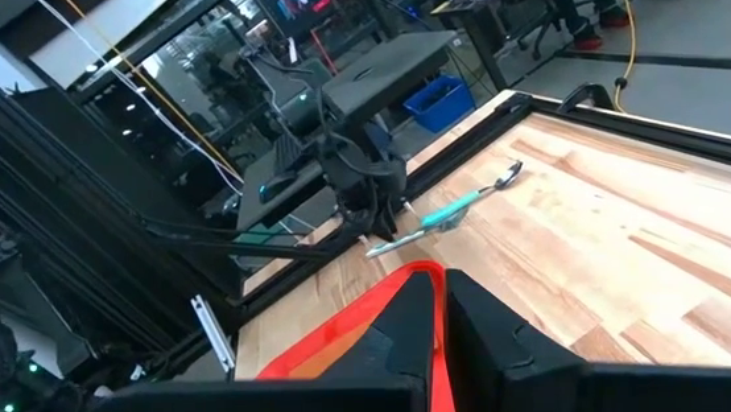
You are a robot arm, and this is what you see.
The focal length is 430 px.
In camera coordinates, the spot at pixel (232, 303) has a depth of 86.6 cm.
Of the two, the spot at pixel (277, 74) and the spot at pixel (99, 149), the one nearest the camera is the spot at pixel (277, 74).
In camera coordinates, the spot at pixel (453, 223) has a depth of 69.5 cm.
The spot at pixel (467, 192) lies at roughly 73.9 cm from the camera.
The spot at pixel (363, 115) lies at roughly 115.1 cm from the camera.
